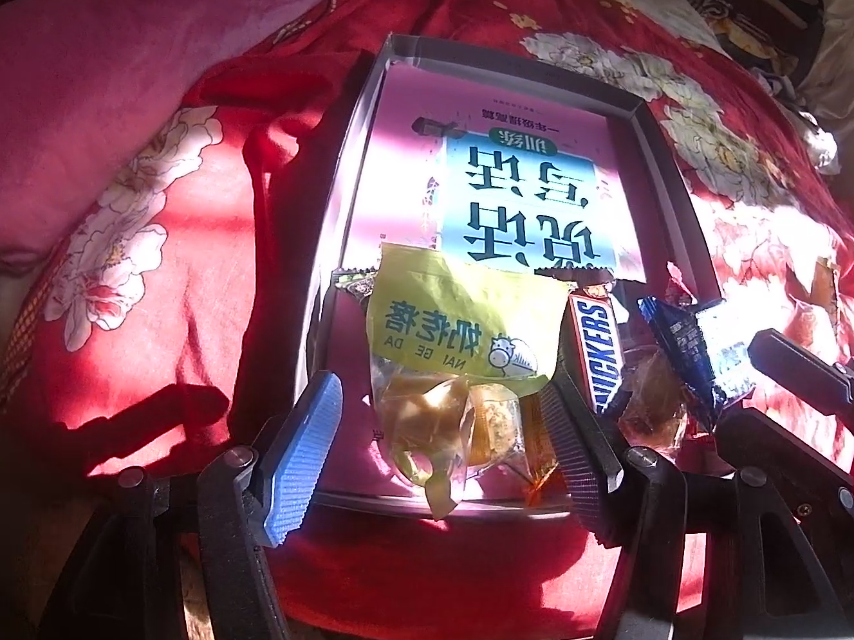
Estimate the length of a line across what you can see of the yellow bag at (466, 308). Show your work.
Real size ≈ 3.3 cm
Endpoints: (452, 375), (477, 264)
Apparent size = √((477 − 452)² + (375 − 264)²) = 114 px
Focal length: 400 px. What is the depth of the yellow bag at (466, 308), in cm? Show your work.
Distance from the camera = focal length × real size ÷ apparent size = 400 × 3.3 ÷ 114 = 11.6 cm
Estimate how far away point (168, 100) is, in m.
0.205
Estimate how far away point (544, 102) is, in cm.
29.0
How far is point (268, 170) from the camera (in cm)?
22.2
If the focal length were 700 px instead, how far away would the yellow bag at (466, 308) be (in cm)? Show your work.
Distance from the camera = focal length × real size ÷ apparent size = 700 × 3.3 ÷ 114 = 20.3 cm
